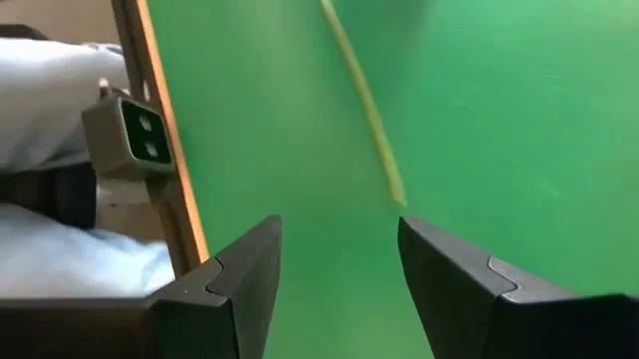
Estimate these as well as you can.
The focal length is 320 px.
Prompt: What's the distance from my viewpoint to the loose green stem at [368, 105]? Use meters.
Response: Its depth is about 0.231 m.

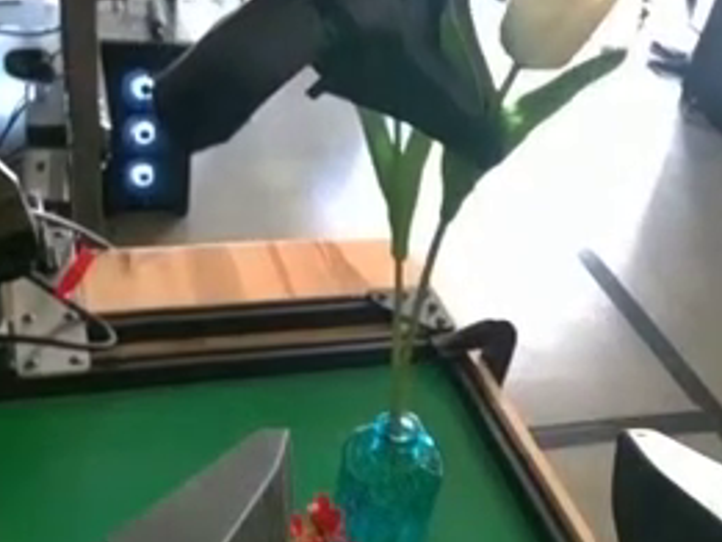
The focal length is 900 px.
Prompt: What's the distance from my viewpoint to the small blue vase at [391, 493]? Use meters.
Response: Its depth is about 0.529 m.

